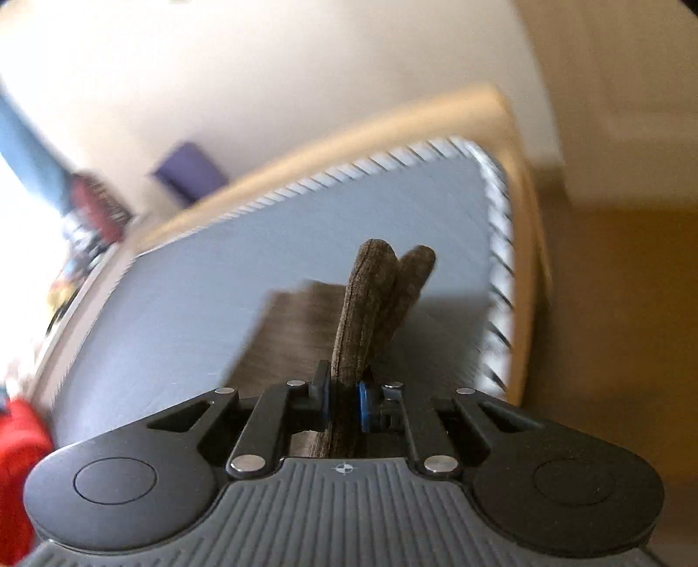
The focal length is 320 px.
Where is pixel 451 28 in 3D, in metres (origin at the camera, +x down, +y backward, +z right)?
(-0.570, -0.514, 0.233)

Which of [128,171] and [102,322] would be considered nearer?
[102,322]

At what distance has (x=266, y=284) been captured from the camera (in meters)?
0.418

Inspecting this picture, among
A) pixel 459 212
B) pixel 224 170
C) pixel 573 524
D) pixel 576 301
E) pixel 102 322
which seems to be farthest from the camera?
pixel 224 170

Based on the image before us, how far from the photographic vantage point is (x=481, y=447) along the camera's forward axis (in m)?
0.063

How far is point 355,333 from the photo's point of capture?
12.5 centimetres

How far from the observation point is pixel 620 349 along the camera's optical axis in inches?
16.46

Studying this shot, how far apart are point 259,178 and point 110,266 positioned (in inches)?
39.77

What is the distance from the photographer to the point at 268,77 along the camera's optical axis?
0.780 m

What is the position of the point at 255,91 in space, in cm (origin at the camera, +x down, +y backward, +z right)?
(-59.9, -82.9, -26.7)

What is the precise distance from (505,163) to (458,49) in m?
0.428

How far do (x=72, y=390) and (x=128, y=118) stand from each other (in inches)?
44.34

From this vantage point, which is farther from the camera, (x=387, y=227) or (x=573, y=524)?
(x=387, y=227)

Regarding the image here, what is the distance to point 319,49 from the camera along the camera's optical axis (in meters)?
0.665

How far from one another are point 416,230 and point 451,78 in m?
0.554

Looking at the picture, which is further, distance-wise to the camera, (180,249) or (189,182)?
(189,182)

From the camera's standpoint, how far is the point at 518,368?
216mm

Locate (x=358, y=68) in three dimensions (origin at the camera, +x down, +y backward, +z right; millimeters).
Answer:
(-553, -682, 35)

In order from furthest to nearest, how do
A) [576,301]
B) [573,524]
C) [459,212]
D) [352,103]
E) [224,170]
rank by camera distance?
[224,170] → [352,103] → [576,301] → [459,212] → [573,524]

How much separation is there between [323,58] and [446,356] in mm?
800

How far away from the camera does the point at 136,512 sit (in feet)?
0.122

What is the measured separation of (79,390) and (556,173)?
4.795ft

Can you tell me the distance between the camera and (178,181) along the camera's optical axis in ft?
3.376
